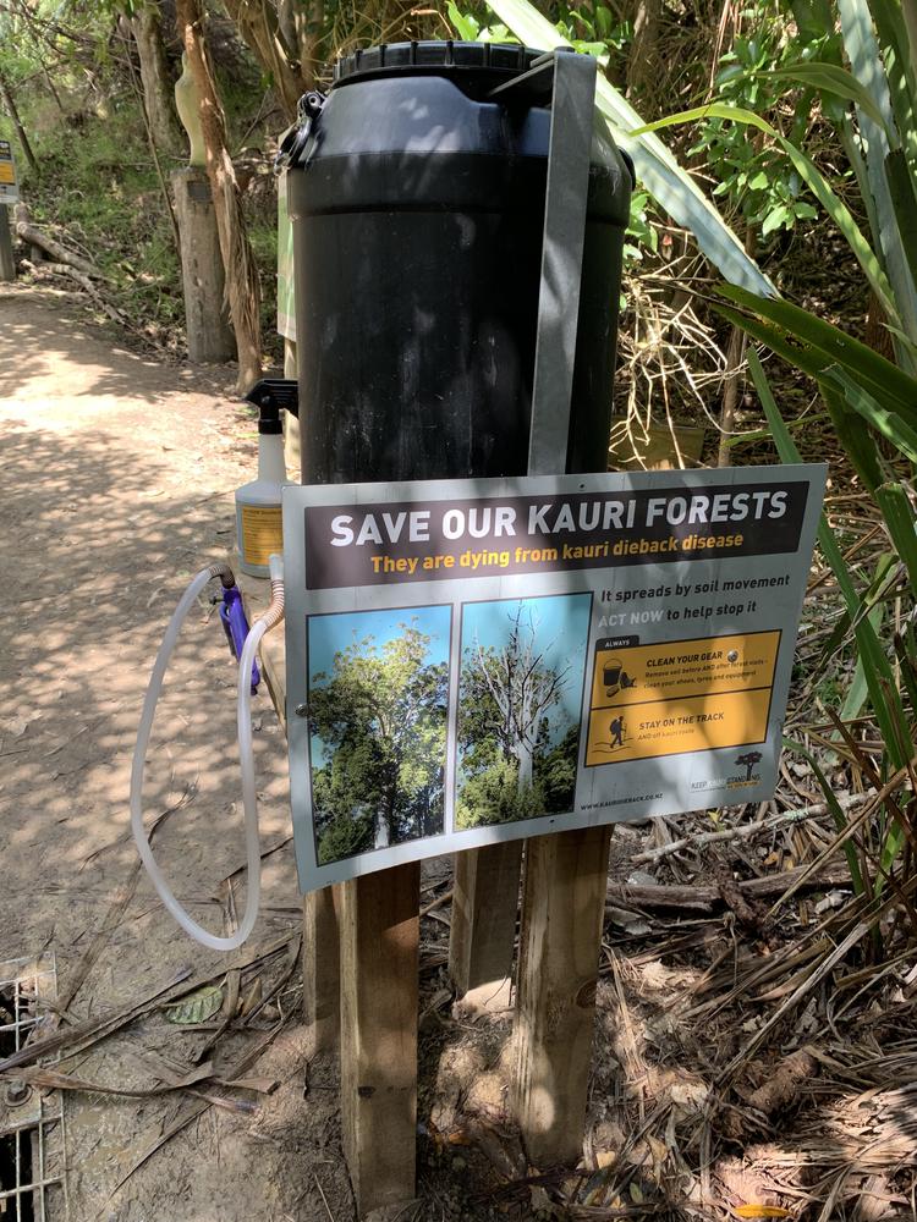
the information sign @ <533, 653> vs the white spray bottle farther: white spray bottle
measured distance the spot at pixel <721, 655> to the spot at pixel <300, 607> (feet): 1.9
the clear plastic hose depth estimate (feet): 5.4
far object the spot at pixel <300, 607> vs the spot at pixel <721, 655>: spot at pixel <721, 655>
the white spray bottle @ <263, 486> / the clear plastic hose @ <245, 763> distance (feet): 1.7
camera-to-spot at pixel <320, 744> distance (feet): 5.1
